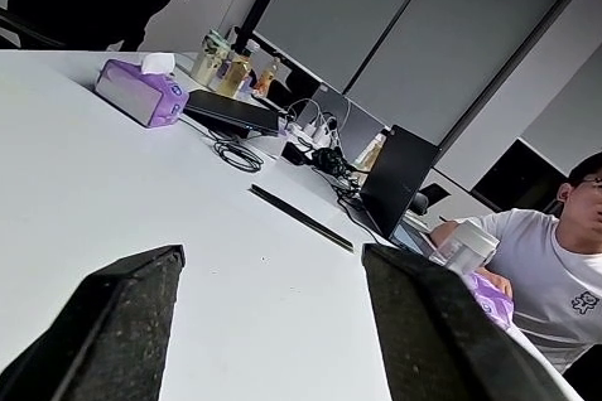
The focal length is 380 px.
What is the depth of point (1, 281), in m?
0.22
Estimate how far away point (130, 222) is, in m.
0.34
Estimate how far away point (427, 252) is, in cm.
96.5
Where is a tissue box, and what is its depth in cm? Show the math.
Pixel: (153, 98)
Edges: (129, 115), (149, 75)
Size in pixels = √((149 − 129)² + (115 − 75)²) = 45 px
True size ≈ 6.4 cm
Depth = focal length × true size ÷ size in pixels = 380 × 6.4 ÷ 45 = 54.0 cm
